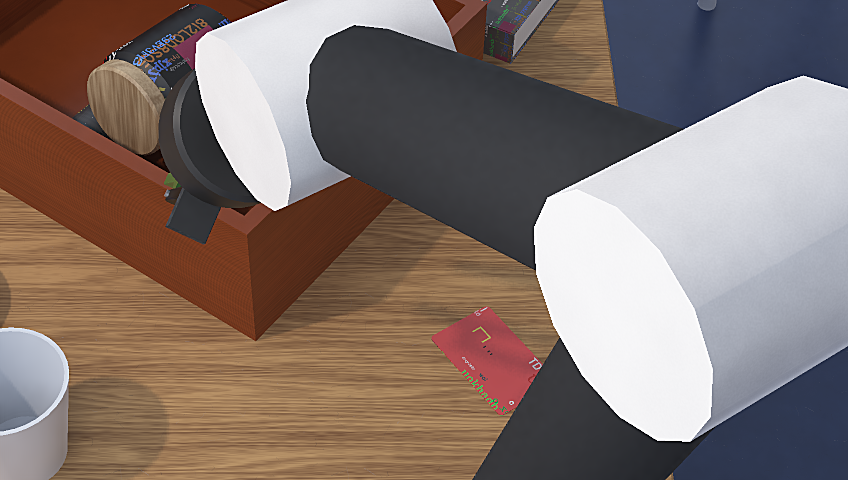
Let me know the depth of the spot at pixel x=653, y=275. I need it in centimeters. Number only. 44.5
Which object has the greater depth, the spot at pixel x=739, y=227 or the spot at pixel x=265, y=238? spot at pixel x=265, y=238
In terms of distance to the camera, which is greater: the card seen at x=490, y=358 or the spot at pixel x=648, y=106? spot at pixel x=648, y=106
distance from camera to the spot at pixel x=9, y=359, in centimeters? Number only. 103.7
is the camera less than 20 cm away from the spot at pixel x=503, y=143 No
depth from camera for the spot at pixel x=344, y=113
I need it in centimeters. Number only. 63.4
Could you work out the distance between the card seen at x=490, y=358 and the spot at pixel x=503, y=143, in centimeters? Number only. 59.1
